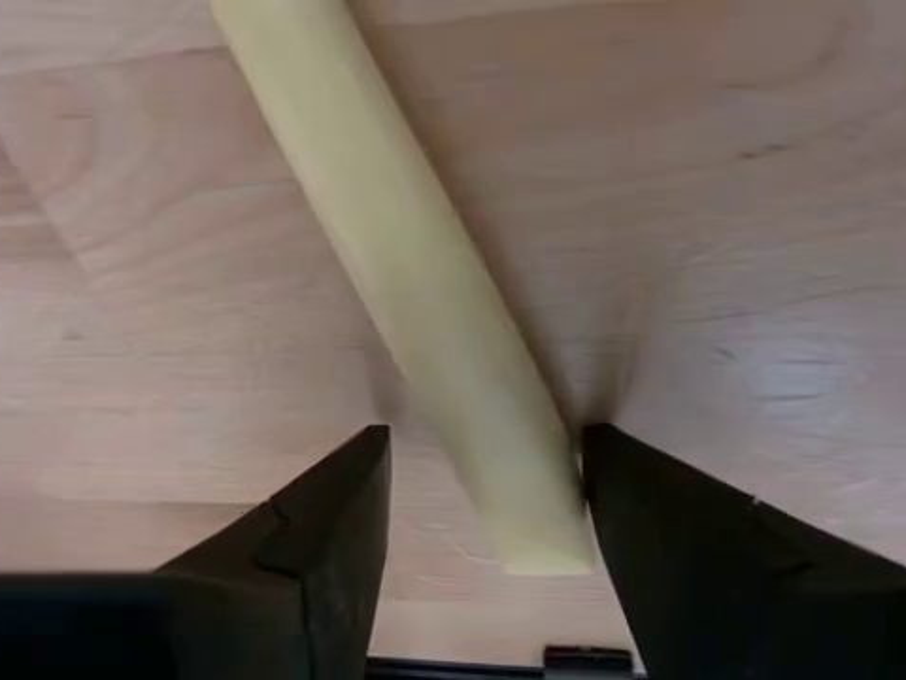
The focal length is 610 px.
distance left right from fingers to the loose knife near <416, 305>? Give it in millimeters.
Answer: left: 12 millimeters
